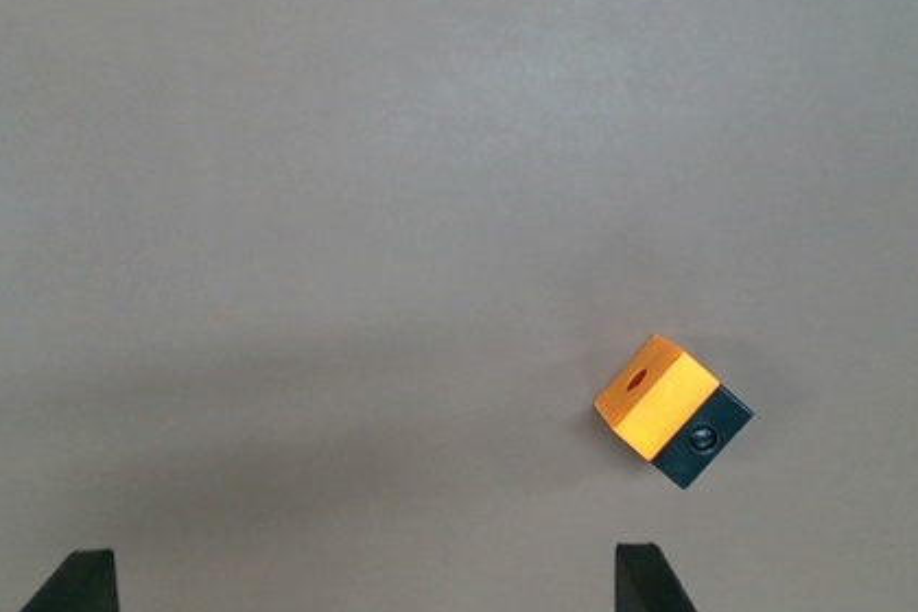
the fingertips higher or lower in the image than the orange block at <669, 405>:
lower
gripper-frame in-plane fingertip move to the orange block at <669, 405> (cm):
right 17.9 and down 8.9
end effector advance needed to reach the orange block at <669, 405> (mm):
389
